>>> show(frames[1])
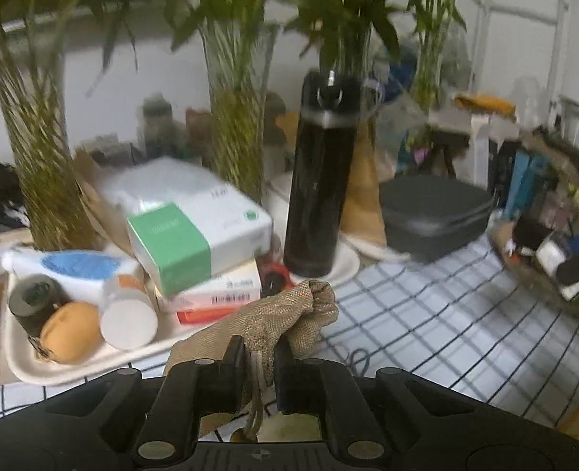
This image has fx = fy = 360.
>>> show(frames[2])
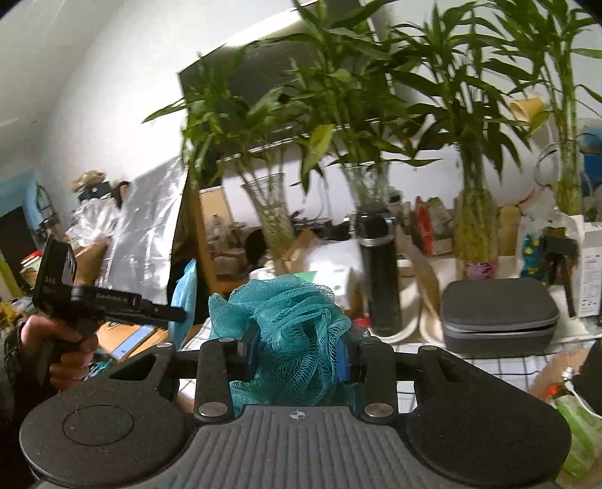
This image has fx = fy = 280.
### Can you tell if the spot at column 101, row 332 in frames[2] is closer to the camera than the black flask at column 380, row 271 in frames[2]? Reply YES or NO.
NO

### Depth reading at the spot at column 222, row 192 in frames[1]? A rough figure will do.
The spot at column 222, row 192 in frames[1] has a depth from the camera of 40 centimetres.

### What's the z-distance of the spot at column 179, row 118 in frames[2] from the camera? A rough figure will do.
The spot at column 179, row 118 in frames[2] appears at a camera distance of 126 centimetres.

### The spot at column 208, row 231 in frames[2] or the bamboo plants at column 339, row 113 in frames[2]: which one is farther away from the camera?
Between the spot at column 208, row 231 in frames[2] and the bamboo plants at column 339, row 113 in frames[2], the greater distance from the camera belongs to the spot at column 208, row 231 in frames[2].

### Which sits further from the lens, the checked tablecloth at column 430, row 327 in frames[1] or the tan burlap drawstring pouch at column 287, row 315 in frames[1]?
Looking at the tan burlap drawstring pouch at column 287, row 315 in frames[1] and the checked tablecloth at column 430, row 327 in frames[1], the one further back is the checked tablecloth.

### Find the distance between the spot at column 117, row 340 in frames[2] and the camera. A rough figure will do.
The spot at column 117, row 340 in frames[2] sits 76 centimetres from the camera.

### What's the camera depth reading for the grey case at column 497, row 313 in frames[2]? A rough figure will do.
Looking through the camera, the grey case at column 497, row 313 in frames[2] is about 35 centimetres away.

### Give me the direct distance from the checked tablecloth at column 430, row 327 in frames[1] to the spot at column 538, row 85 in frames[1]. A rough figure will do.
A straight line from the checked tablecloth at column 430, row 327 in frames[1] to the spot at column 538, row 85 in frames[1] would be 85 centimetres long.

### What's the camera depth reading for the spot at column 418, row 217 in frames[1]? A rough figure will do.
Along the camera's viewing axis, the spot at column 418, row 217 in frames[1] is 44 centimetres out.

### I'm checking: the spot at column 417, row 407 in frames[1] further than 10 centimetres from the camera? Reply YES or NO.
NO

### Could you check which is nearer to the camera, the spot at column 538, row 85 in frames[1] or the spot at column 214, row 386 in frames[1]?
Measured from the camera, the closer of the spot at column 538, row 85 in frames[1] and the spot at column 214, row 386 in frames[1] is the spot at column 214, row 386 in frames[1].

